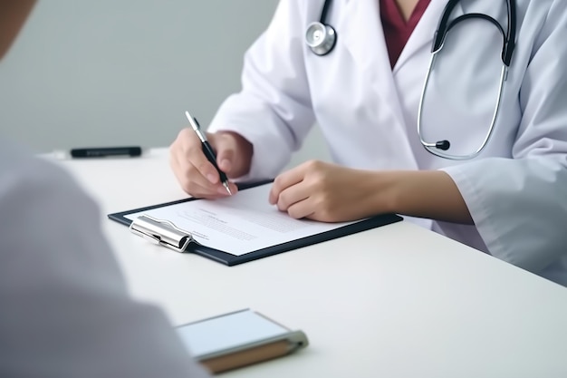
Lengthwise, the printed form comes in at around 1 ft.
The real-world length of the black clipboard located at (265,250) comes to approximately 1 ft.
